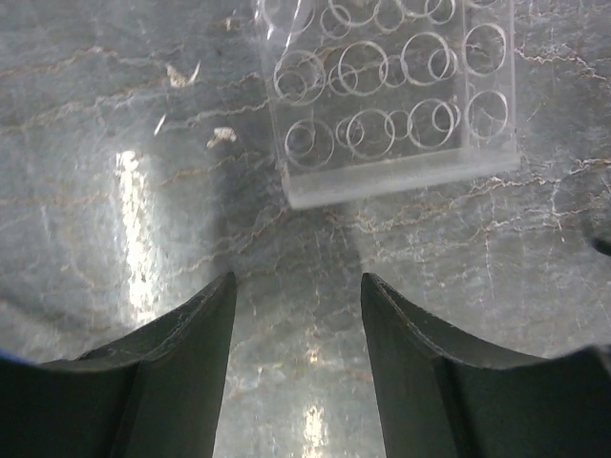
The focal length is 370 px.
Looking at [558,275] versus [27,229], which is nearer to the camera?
[27,229]

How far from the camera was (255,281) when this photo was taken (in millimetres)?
154

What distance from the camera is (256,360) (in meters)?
0.16

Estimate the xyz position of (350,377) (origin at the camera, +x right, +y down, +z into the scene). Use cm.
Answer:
(2.2, 6.8, 17.2)

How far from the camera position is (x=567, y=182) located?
162mm

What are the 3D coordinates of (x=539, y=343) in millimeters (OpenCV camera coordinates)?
(116, 56, 182)

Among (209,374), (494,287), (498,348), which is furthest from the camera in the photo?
(494,287)

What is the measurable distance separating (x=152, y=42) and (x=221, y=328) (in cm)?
10.1

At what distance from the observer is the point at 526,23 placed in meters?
0.14

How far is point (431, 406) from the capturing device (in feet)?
0.23

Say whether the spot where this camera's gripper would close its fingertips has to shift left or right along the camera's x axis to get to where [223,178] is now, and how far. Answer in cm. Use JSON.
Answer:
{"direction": "left", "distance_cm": 2.9}

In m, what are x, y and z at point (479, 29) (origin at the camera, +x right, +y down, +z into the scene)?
(0.067, -0.077, 0.141)

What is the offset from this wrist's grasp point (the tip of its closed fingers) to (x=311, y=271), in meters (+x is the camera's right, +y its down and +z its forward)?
(0.005, -0.003, 0.008)

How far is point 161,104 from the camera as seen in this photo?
133 mm

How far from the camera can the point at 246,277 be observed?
153mm

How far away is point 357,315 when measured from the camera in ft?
0.54

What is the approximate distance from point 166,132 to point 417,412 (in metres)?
0.12

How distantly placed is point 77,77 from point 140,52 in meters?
0.02

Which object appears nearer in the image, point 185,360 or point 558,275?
point 185,360

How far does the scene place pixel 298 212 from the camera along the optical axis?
15.0 centimetres

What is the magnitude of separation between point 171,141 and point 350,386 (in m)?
0.13

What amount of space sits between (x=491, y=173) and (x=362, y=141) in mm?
58

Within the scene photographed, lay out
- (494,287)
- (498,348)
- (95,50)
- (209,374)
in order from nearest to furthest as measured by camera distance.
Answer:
(498,348) → (209,374) → (95,50) → (494,287)

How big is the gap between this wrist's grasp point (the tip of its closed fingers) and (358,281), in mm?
28

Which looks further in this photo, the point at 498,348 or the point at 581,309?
the point at 581,309

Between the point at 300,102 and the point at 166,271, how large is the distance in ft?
0.28

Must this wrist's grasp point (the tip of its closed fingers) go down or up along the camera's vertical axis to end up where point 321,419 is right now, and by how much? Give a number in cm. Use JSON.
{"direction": "down", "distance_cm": 6.9}
